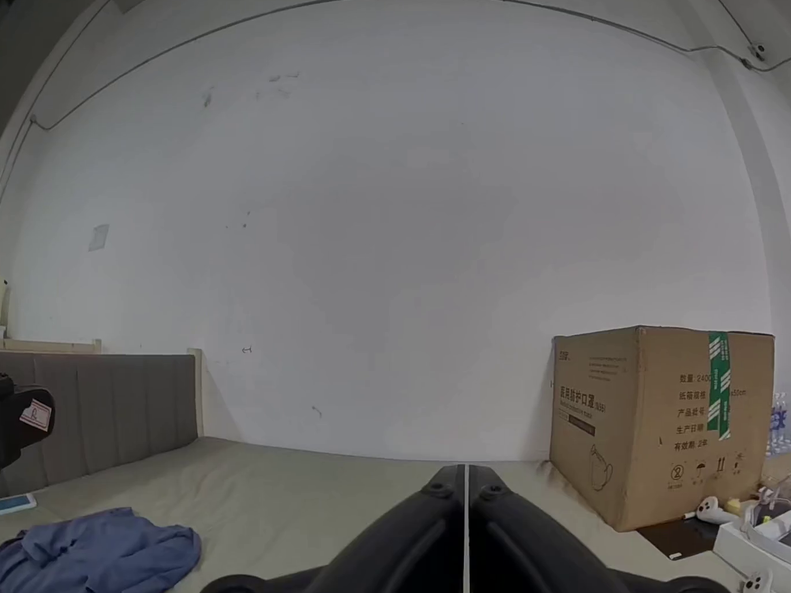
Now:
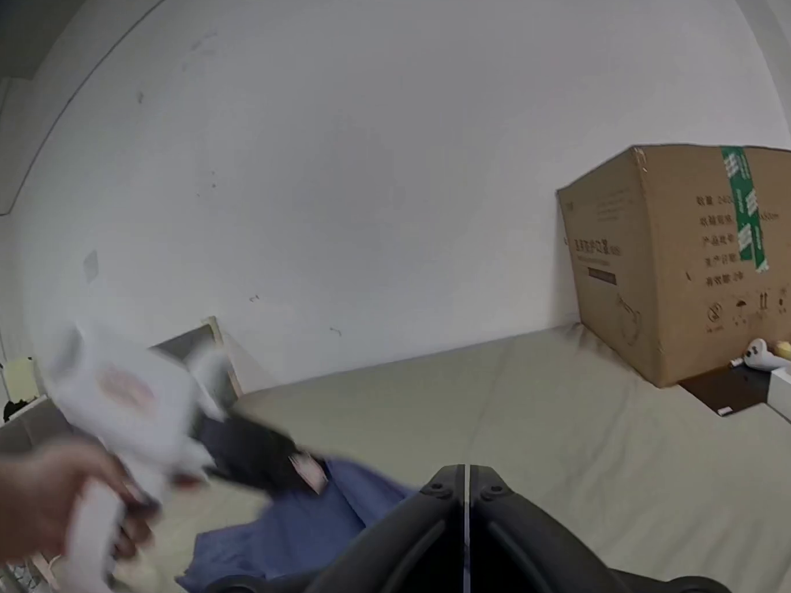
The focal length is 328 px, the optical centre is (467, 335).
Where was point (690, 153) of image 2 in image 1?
[684, 336]
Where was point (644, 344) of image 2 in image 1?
[610, 492]
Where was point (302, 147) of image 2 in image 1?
[339, 227]
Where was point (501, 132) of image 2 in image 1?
[519, 273]
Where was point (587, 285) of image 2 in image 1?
[564, 430]
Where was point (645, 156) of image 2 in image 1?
[646, 335]
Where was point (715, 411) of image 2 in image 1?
[667, 555]
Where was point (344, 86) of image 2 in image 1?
[395, 185]
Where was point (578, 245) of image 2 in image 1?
[564, 392]
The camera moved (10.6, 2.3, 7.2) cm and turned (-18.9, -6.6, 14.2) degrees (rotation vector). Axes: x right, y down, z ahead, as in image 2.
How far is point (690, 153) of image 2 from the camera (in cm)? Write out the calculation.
Match in image 1: (684, 336)
Lens distortion: too large to triangulate
Depth ≈ 48.3 cm
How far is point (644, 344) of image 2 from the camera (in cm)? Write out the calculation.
Match in image 1: (610, 492)
Lens distortion: too large to triangulate
Depth ≈ 66.6 cm
